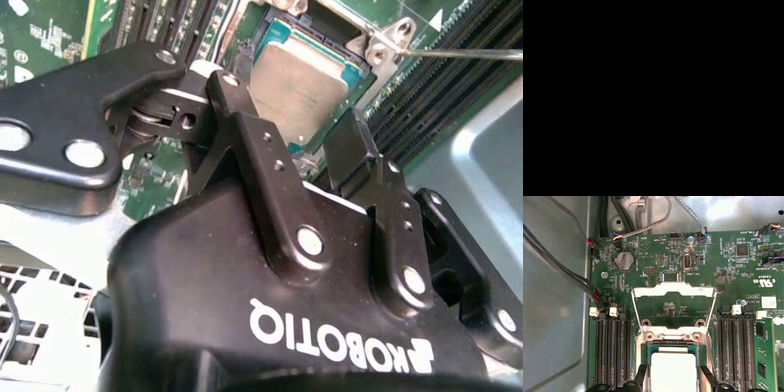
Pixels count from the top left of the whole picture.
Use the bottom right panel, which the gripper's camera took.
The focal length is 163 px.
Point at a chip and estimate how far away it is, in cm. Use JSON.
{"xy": [672, 371], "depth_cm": 15.4}
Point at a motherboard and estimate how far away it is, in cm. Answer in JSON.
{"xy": [657, 249], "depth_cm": 17.5}
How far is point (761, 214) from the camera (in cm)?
18.0
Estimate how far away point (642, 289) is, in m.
0.118
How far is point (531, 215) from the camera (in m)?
0.107
